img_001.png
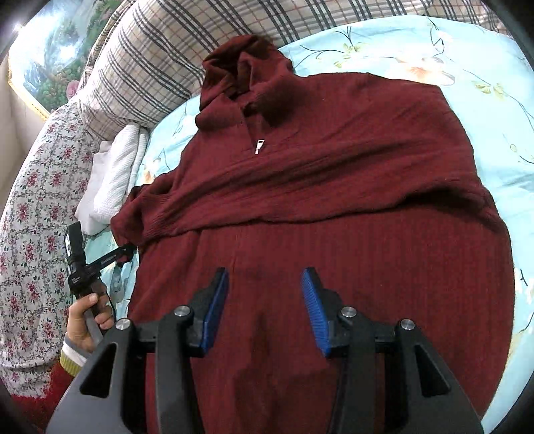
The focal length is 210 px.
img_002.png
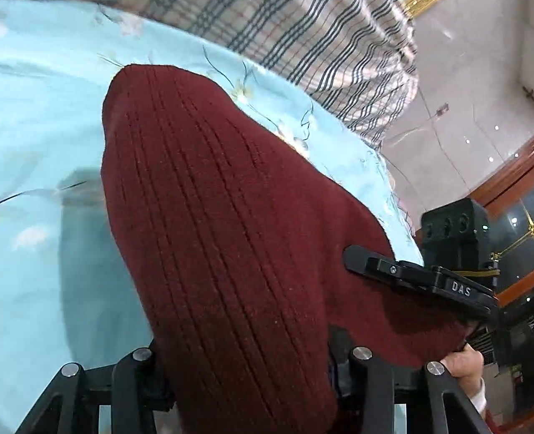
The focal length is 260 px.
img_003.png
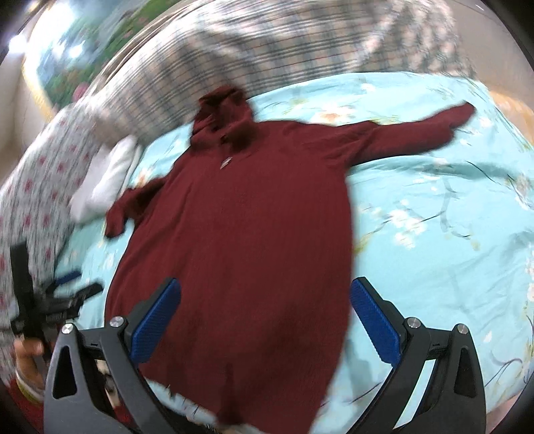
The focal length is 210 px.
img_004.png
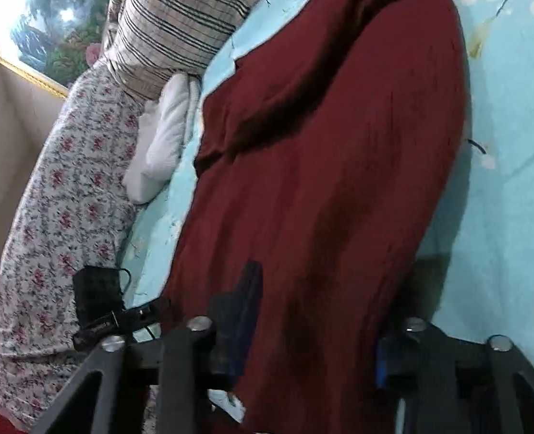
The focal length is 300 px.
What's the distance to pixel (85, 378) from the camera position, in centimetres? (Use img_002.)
5.9 centimeters
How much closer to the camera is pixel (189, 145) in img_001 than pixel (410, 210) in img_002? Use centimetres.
139.7 centimeters
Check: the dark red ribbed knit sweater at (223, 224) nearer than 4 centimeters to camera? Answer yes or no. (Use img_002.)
No
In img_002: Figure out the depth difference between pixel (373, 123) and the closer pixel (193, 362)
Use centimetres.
62.3 centimeters
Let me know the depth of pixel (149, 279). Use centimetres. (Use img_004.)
50.6 centimeters
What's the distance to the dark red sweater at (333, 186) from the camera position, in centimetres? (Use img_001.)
17.5 centimeters
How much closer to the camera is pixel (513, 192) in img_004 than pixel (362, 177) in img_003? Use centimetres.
20.7 centimeters
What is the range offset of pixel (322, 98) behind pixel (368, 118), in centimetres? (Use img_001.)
5.4 centimeters
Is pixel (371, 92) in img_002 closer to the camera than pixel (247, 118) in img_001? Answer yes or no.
No
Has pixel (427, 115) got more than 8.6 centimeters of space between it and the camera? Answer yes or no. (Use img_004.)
Yes
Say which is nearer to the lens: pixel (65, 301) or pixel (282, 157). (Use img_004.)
Pixel (282, 157)
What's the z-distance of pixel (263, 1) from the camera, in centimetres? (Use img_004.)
51.7 centimeters
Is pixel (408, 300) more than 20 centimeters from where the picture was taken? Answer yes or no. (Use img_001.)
No
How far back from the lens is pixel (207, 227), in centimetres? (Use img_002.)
8.1 centimeters
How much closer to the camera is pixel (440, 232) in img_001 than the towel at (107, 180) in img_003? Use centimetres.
44.6 centimeters
